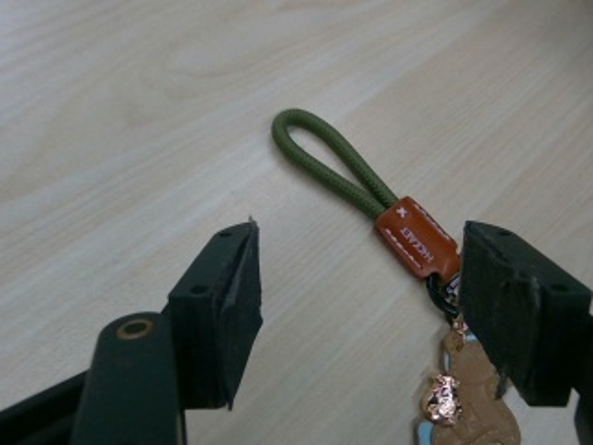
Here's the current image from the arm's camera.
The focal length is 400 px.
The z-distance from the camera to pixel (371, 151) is 0.19 m.
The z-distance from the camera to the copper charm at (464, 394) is 0.15 m.
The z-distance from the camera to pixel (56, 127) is 0.17 m.
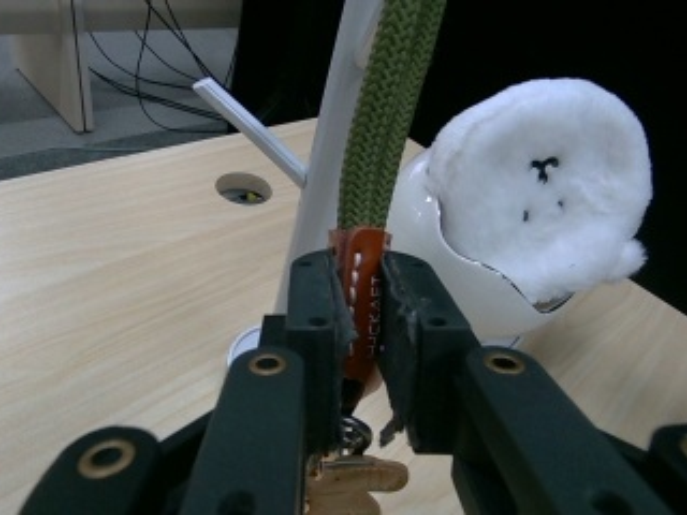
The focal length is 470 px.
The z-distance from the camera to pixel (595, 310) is 0.40 m.
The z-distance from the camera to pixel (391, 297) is 0.09 m.
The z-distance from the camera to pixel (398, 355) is 0.09 m.
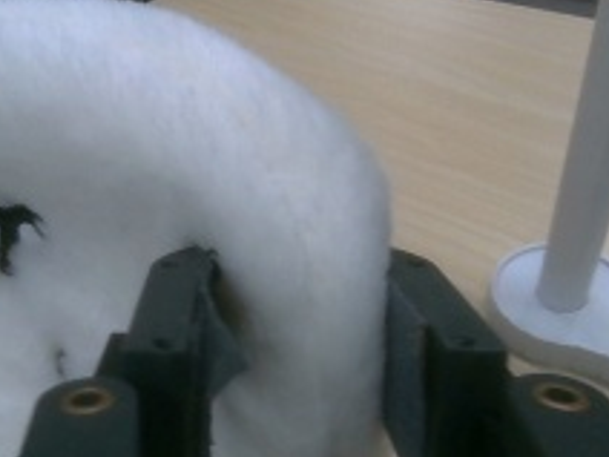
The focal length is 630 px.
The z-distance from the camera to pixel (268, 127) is 0.10 m.
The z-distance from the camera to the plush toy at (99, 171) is 0.11 m.
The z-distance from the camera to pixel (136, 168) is 0.11 m.
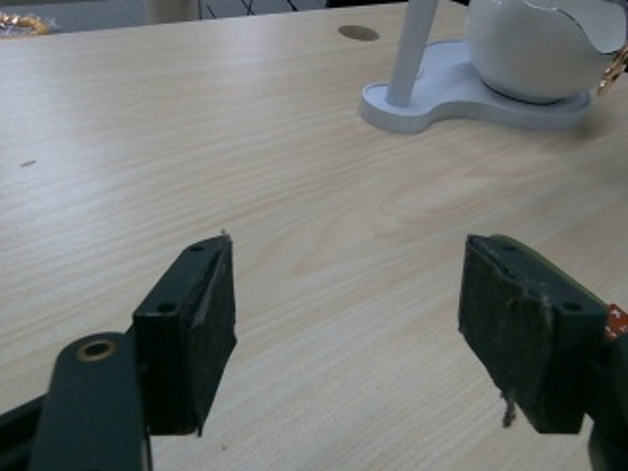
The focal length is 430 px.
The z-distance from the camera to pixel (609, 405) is 0.06 m.
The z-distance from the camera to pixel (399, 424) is 0.16 m.
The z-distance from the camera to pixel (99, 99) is 0.31 m.
